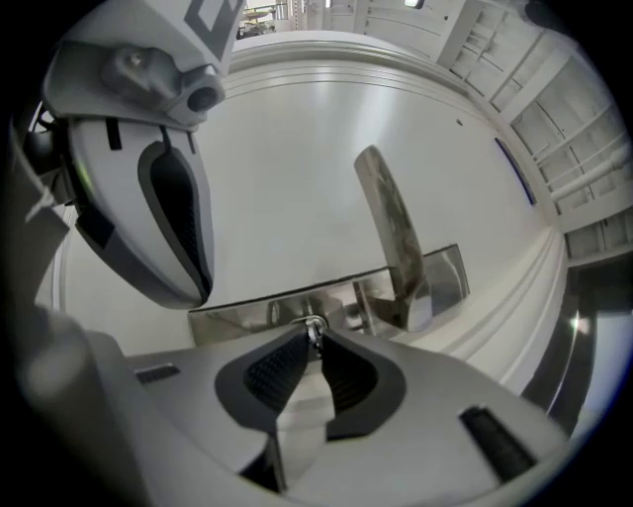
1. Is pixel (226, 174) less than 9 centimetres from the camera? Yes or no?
no
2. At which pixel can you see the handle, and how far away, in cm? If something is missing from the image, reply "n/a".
(391, 233), 9.2 centimetres
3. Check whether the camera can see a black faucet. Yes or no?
no
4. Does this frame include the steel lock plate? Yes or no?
yes
